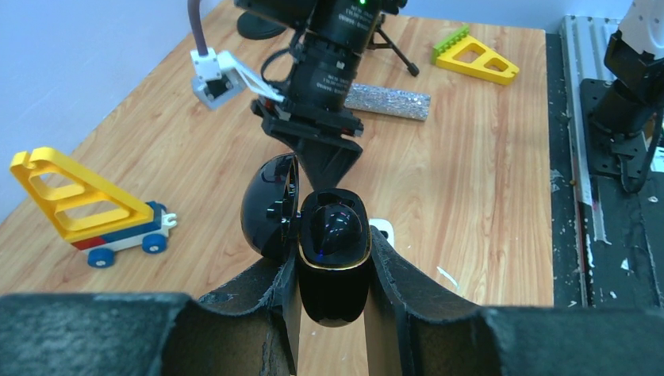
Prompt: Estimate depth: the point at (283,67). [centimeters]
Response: ~64.0 centimeters

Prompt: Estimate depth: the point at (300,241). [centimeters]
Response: ~10.0 centimeters

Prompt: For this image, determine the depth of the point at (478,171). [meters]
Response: ~0.466 meters

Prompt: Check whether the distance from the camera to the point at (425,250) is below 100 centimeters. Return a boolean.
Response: true

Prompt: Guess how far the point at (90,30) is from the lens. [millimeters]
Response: ~539 millimeters

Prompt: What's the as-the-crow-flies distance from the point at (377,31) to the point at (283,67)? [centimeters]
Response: ~18.1 centimeters

